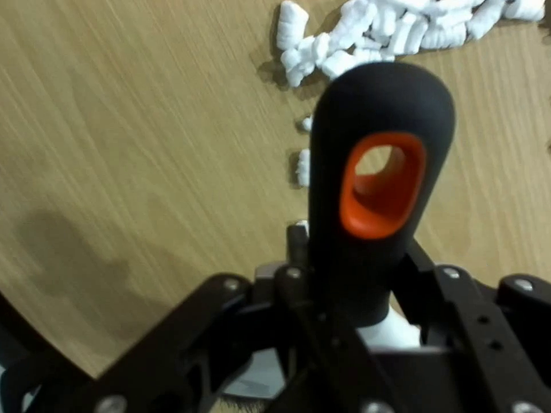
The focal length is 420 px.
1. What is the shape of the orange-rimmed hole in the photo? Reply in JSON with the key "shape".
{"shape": "oval"}
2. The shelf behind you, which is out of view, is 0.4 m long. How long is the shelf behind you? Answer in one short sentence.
The shelf behind me is 0.4 m long.
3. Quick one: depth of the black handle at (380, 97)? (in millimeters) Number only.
98
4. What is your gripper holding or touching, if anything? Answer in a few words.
A black and orange handle
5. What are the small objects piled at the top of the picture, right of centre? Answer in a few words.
Small white foam-like pieces
